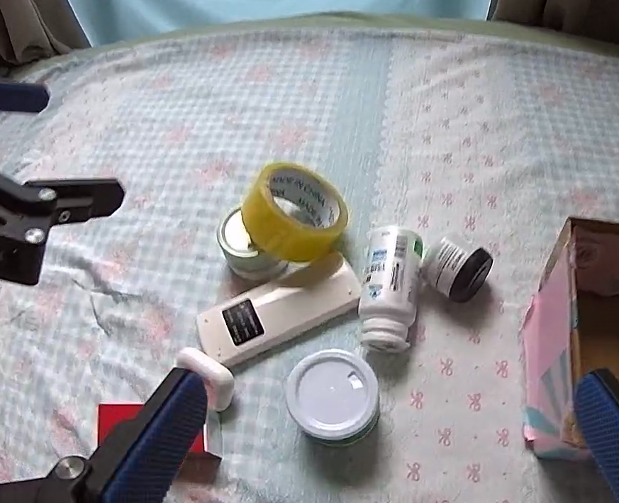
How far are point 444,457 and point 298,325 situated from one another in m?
0.169

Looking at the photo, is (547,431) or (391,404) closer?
(547,431)

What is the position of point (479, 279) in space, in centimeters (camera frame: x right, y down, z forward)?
(15.0, 2.6, 36.6)

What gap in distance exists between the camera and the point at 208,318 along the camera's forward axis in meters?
0.397

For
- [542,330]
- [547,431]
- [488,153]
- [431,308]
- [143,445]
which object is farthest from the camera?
[488,153]

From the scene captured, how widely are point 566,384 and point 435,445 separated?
0.408 ft

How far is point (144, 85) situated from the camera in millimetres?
671

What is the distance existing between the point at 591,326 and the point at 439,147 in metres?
0.270

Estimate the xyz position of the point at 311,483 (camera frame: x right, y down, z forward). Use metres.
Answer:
(-0.005, 0.185, 0.316)

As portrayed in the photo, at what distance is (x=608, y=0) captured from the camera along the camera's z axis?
1.876 ft

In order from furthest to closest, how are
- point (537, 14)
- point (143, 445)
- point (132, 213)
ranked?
1. point (537, 14)
2. point (132, 213)
3. point (143, 445)

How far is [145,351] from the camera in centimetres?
40.5

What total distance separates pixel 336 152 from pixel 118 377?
34.9cm

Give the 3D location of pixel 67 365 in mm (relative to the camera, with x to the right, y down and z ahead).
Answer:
(-268, 119, 409)

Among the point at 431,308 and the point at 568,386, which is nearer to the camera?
the point at 568,386

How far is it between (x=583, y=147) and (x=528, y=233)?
17.2cm

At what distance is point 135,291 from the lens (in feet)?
1.457

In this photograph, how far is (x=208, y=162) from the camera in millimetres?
533

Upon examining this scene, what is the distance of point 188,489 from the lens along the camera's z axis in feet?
1.063

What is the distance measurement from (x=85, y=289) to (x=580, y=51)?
31.39 inches

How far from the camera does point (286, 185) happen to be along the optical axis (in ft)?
1.372

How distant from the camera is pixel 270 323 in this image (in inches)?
15.24

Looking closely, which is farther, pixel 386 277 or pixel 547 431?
pixel 386 277
